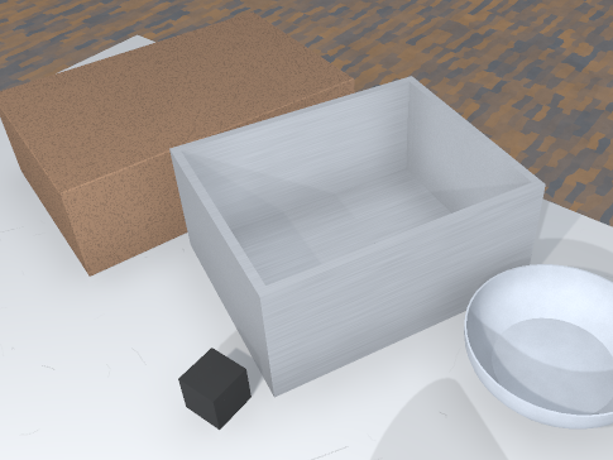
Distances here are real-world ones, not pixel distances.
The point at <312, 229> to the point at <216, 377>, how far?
Approximately 17cm.
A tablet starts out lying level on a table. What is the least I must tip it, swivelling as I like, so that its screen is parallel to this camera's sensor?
Approximately 48 degrees.
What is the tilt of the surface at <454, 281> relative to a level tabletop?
Approximately 90 degrees.
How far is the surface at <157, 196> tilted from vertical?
Approximately 0 degrees.
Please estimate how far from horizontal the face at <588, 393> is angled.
Approximately 0 degrees.
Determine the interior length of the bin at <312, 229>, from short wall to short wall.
Approximately 19cm.
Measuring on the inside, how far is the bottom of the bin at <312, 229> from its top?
Approximately 9cm.
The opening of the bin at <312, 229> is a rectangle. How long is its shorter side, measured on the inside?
Approximately 15cm.
